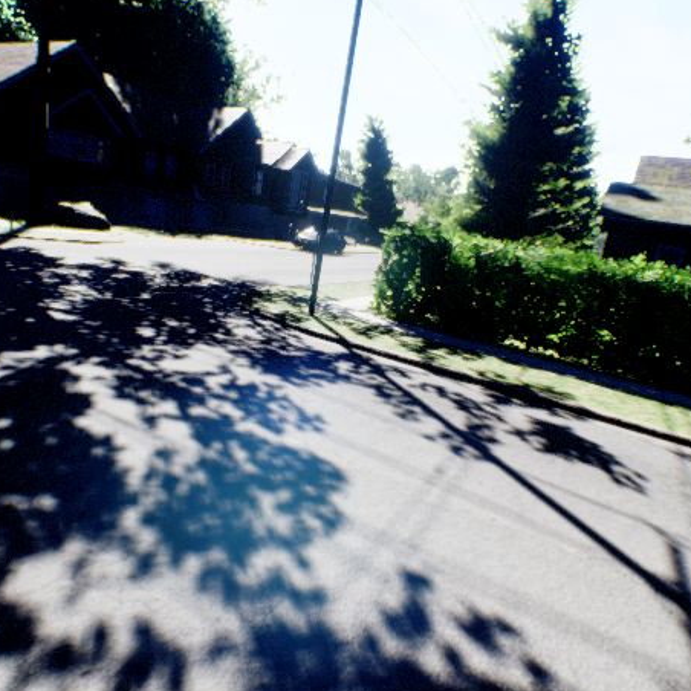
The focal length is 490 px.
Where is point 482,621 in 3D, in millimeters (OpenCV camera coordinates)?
(895, 1821, 3338)

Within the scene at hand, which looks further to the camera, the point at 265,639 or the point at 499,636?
the point at 499,636

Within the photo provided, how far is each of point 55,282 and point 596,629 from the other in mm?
11769

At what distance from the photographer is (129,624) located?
9.13ft

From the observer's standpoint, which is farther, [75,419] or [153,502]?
[75,419]

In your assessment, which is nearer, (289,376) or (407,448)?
(407,448)

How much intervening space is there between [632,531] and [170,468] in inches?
173

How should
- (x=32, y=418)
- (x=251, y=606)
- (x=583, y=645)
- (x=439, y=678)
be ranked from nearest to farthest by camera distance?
(x=439, y=678), (x=251, y=606), (x=583, y=645), (x=32, y=418)

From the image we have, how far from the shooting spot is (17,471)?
394 cm

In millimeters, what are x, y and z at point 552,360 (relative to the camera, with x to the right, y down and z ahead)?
(4689, 311, 11423)

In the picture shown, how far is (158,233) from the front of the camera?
2818 centimetres

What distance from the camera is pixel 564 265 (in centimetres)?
1097

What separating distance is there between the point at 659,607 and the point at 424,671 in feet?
6.99

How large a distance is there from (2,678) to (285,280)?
623 inches

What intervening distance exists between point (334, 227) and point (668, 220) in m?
46.9

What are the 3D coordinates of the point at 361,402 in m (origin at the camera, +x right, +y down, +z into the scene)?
(0.21, 0.80, 6.92)

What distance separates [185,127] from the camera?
132 ft

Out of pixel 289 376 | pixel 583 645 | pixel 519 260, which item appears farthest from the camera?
pixel 519 260

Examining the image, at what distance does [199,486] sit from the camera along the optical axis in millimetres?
4214

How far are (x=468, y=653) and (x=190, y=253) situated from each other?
20.2m

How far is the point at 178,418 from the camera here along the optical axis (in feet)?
17.8

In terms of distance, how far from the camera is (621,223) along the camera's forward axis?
23109 millimetres

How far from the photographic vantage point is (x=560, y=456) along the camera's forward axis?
20.8 feet
